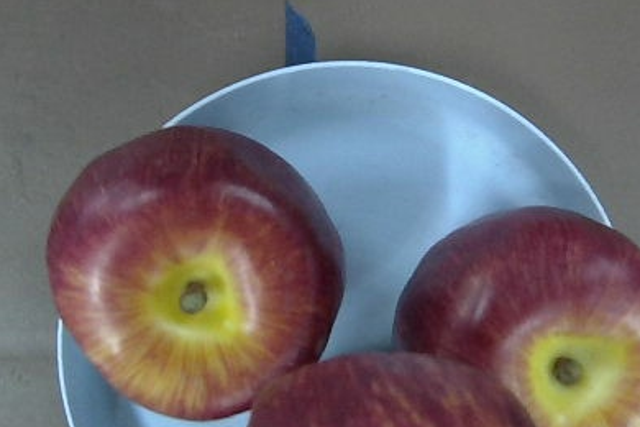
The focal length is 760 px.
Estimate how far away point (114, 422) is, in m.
0.254
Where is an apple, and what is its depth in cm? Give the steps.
Location: (197, 276)
Edge pixels: (81, 346), (308, 187)
Size in the image = √((308 - 81)² + (346 - 187)²) = 277 px
Actual size ≈ 7.0 cm
Distance = focal length × actual size / size in the image = 760 × 7.0 / 277 = 19.2 cm
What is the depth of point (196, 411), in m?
0.191
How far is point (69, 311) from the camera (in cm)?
18.7
